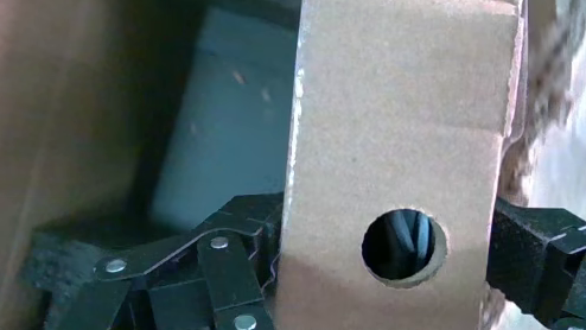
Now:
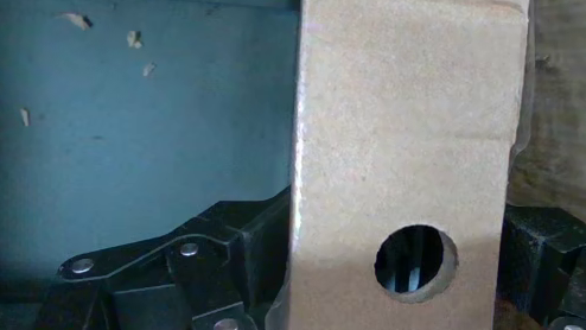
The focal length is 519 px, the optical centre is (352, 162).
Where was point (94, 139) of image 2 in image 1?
[227, 149]
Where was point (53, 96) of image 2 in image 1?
[212, 119]
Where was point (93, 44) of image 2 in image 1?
[242, 94]
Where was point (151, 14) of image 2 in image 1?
[280, 84]
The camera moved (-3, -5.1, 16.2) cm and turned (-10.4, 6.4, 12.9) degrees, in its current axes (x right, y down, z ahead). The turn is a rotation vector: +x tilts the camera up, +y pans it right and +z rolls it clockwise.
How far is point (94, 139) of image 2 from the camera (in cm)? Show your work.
Match in image 1: (227, 149)
Lens distortion: small
With the camera's turn undone = (227, 149) rotated by (10.4, -6.4, -12.9) degrees = (151, 89)
Parallax in x = 151 − 94 = 57 px
Pixels from centre = 151 − 352 = -201 px
Depth = (focal length × move right − pixels from centre × move ahead) ÷ parallax = (519 × (-3) − (-201) × 16.2) ÷ 57 = (-1557 − (-3256.2)) ÷ 57 = 1699.2 ÷ 57 = 29.8 cm
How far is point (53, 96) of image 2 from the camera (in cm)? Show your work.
Match in image 1: (212, 119)
Lens distortion: small
With the camera's turn undone = (212, 119) rotated by (10.4, -6.4, -12.9) degrees = (126, 61)
Parallax in x = 126 − 53 = 73 px
Pixels from centre = 126 − 352 = -226 px
Depth = (focal length × move right − pixels from centre × move ahead) ÷ parallax = (519 × (-3) − (-226) × 16.2) ÷ 73 = (-1557 − (-3661.2)) ÷ 73 = 2104.2 ÷ 73 = 28.8 cm
